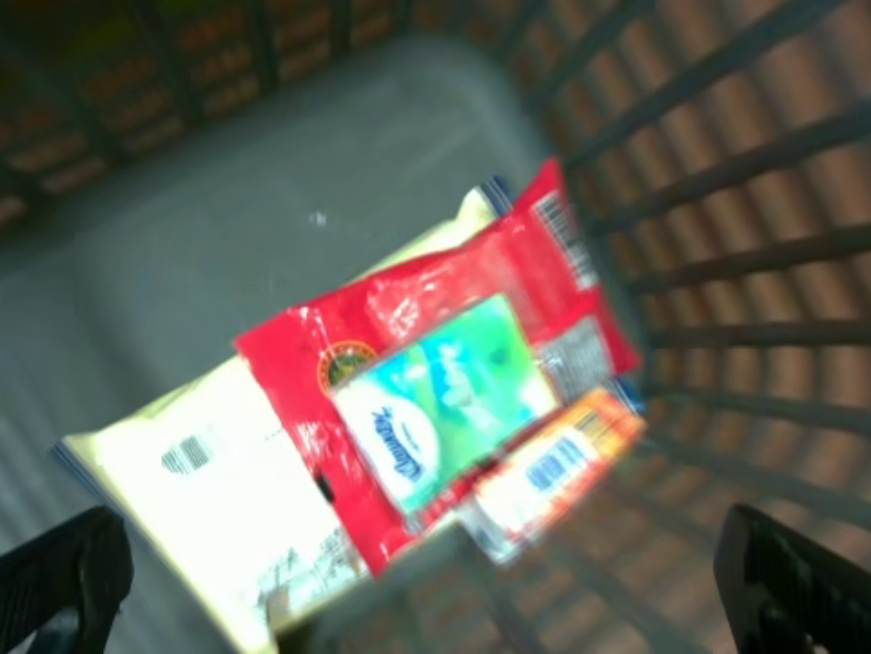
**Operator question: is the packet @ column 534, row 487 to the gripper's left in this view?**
no

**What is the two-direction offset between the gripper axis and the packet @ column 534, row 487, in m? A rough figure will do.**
right: 0.04 metres, down: 0.08 metres

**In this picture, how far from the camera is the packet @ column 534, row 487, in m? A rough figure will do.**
0.23 metres

